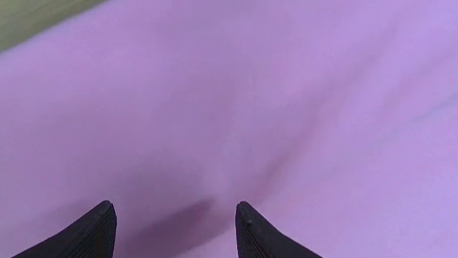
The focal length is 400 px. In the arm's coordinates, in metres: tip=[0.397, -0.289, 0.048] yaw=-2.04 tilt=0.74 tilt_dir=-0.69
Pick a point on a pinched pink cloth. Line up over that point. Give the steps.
Pinched pink cloth: pixel (301, 73)
Where the gripper would land: (163, 194)
Error right in the picture ≈ 0.059 m
Error up in the picture ≈ 0.052 m
Picture right, in the arm's axes = (cos(yaw), sin(yaw)) = (cos(-2.04), sin(-2.04)) = (-0.452, -0.892)
Picture up, in the arm's axes = (-sin(yaw), cos(yaw)) = (0.892, -0.452)
Move = error right * picture right + error up * picture up = 0.059 * (-0.452, -0.892) + 0.052 * (0.892, -0.452) = (0.020, -0.076) m
Target = tip + move = (0.397, -0.289) + (0.020, -0.076) = (0.417, -0.365) m
Length of the move = sqrt(0.020^2 + (-0.076)^2) = 0.079 m
Lined up to begin with (within 0.02 m)? 0.079 >= 0.02, so no
